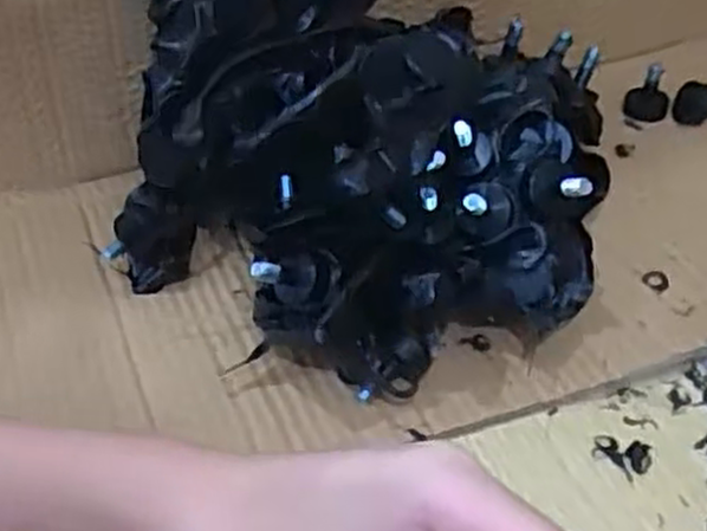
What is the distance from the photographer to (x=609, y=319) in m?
0.431

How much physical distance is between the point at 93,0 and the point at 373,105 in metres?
0.175

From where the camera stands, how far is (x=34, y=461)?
26.7 centimetres

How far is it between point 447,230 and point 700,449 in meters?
0.137

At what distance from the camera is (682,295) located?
17.54 inches

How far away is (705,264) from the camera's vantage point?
18.18 inches

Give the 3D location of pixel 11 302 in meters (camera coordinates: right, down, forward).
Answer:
(-0.173, 0.019, 0.414)

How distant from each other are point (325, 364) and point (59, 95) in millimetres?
216

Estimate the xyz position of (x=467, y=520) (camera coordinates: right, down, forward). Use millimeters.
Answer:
(27, 64, 228)

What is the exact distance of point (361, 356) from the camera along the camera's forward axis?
387 millimetres

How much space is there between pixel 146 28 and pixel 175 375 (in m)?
0.194

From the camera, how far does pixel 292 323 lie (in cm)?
37.4

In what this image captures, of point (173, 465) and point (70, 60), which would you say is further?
point (70, 60)

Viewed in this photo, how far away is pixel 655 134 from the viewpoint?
1.826ft

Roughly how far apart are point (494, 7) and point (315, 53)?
0.222 meters

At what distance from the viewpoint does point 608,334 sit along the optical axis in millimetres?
426

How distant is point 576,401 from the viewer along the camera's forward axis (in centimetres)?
40.2

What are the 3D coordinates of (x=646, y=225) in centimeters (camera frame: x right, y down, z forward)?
(14.9, -2.2, 48.2)

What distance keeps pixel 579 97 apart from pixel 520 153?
0.098 metres
